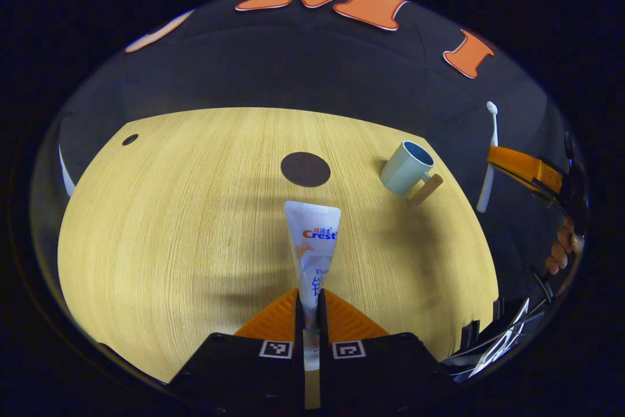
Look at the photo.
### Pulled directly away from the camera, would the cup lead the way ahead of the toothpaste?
Yes

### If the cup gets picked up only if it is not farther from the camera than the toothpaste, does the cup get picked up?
No

